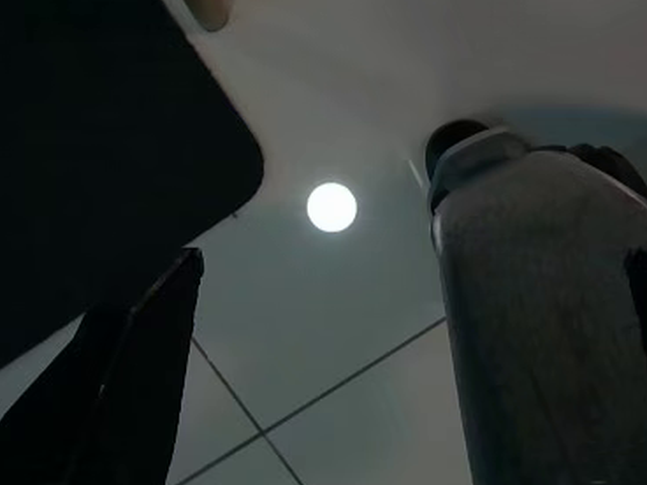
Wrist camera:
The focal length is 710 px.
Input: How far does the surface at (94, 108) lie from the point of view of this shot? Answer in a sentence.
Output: From the look of it, the surface at (94, 108) is 0.575 meters from the camera.
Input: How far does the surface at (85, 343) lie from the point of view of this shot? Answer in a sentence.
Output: From the look of it, the surface at (85, 343) is 0.083 meters from the camera.
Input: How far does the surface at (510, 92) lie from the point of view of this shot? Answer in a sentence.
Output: From the look of it, the surface at (510, 92) is 0.560 meters from the camera.
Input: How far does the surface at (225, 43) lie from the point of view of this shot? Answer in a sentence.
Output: From the look of it, the surface at (225, 43) is 0.567 meters from the camera.
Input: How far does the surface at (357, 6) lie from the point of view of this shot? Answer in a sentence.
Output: From the look of it, the surface at (357, 6) is 0.554 meters from the camera.
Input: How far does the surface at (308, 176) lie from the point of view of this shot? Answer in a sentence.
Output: From the look of it, the surface at (308, 176) is 0.590 meters from the camera.
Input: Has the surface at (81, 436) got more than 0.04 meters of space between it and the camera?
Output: yes
